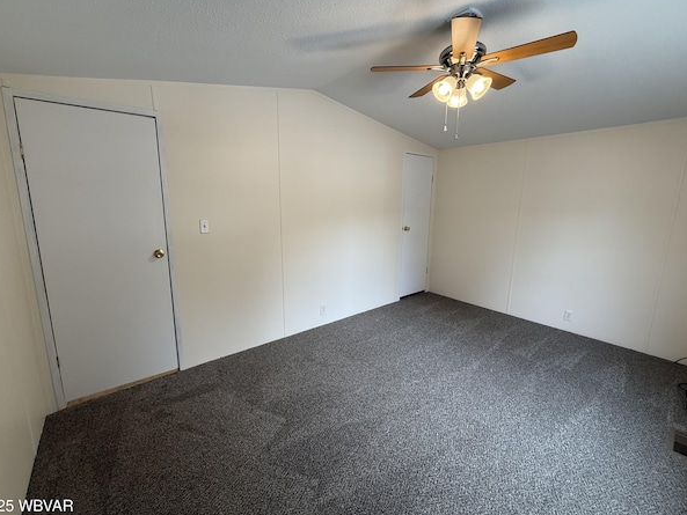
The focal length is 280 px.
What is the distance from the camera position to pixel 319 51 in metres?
1.93

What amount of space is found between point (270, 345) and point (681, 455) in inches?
115

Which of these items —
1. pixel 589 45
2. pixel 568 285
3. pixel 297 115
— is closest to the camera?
pixel 589 45

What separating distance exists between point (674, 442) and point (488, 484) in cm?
129

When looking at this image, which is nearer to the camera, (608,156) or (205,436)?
(205,436)

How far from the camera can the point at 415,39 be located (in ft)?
6.02

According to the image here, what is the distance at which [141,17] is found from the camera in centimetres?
137

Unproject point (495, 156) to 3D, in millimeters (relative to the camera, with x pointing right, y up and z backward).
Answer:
(1888, 1261, -3580)

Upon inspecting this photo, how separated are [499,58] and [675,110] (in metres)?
2.05

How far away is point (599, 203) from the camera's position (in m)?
2.90

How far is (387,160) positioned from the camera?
11.6ft

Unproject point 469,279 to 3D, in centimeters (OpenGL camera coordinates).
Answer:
(176, -30, -404)

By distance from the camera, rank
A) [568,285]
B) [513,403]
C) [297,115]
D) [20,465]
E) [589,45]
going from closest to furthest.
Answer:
[20,465]
[589,45]
[513,403]
[297,115]
[568,285]

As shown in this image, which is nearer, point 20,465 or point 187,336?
point 20,465

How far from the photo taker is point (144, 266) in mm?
2136

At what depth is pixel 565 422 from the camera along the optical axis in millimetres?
1929

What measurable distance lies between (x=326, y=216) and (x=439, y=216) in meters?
2.03

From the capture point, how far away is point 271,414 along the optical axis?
195 centimetres

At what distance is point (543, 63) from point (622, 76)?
23.0 inches

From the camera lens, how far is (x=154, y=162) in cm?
208

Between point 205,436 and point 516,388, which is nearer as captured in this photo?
point 205,436

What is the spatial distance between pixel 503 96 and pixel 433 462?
9.19ft

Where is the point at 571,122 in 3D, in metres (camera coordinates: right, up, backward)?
(2.17, 1.30, -2.75)
